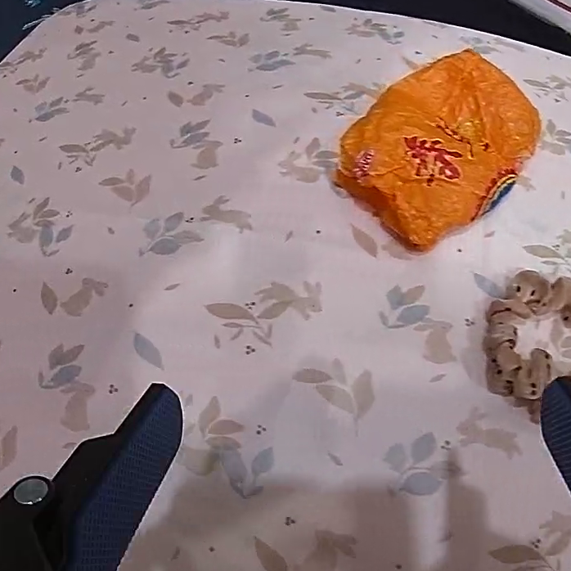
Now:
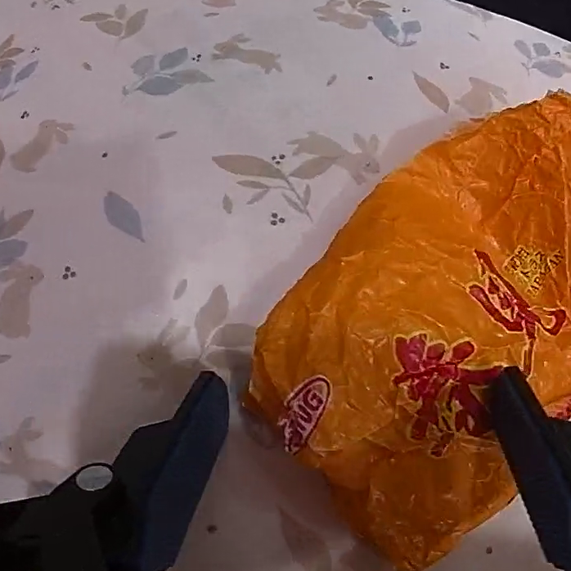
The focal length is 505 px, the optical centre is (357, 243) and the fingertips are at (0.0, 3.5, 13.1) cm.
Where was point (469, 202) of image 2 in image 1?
[432, 98]
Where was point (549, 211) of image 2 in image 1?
[472, 101]
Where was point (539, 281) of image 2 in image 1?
[471, 131]
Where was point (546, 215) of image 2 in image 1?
[471, 102]
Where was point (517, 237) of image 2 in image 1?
[458, 113]
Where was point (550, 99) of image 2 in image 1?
[464, 52]
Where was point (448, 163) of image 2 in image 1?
[419, 82]
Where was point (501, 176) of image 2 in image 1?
[445, 87]
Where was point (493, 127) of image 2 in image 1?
[438, 65]
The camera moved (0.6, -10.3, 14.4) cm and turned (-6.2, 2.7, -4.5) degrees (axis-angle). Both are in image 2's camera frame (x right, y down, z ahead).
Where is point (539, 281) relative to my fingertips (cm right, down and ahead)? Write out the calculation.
In image 1: (471, 131)
Lens distortion: small
Corrected for the turn = (471, 131) rotated by (6.2, -2.7, 4.5) degrees = (460, 82)
Disparity in y = 82 - 281 = -199 px
Pixels from centre = 82 - 243 = -161 px
Depth = (focal length * move down - pixels from centre * move ahead) / disparity = (505 * (-10.3) - (-161) * 14.4) / (-199) = (-5201.5 - (-2318.4)) / (-199) = -2883.1 / (-199) = 14.5 cm
Right of the camera ≈ 5.5 cm
Down from the camera ≈ 1.2 cm
Offset = (right, down, depth) - fingertips = (5.5, 1.2, 14.5) - (0.0, 3.5, 13.1) = (5.5, -2.3, 1.4) cm
Between the fingers? no
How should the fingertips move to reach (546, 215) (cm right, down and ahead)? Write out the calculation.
In image 1: (471, 102)
Lens distortion: small
Corrected for the turn = (471, 102) rotated by (6.2, -2.7, 4.5) degrees = (463, 52)
Disparity in y = 52 - 215 = -163 px
Pixels from centre = 52 - 243 = -191 px
Depth = (focal length * move down - pixels from centre * move ahead) / disparity = (505 * (-10.3) - (-191) * 14.4) / (-163) = (-5201.5 - (-2750.4)) / (-163) = -2451.1 / (-163) = 15.0 cm
Right of the camera ≈ 5.9 cm
Down from the camera ≈ -0.9 cm
Offset = (right, down, depth) - fingertips = (5.9, -0.9, 15.0) - (0.0, 3.5, 13.1) = (5.9, -4.4, 1.9) cm
Between the fingers? no
